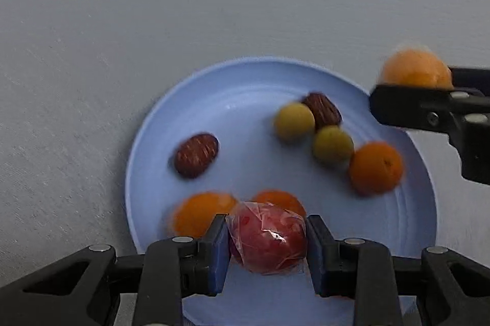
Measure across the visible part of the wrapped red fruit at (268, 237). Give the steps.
True size: about 2.8 cm
Endpoints: (264, 202), (272, 273)
Size in the image = sqrt((272 - 264)^2 + (273 - 202)^2) = 71 px
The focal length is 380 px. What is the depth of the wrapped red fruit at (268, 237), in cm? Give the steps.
Distance = focal length * true size / size in the image = 380 * 2.8 / 71 = 15.0 cm
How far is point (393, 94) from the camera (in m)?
0.162
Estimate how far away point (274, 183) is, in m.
0.247
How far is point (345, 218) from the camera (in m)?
0.246
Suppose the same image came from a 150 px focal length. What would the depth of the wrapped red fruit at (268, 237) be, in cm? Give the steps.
Distance = focal length * true size / size in the image = 150 * 2.8 / 71 = 5.9 cm
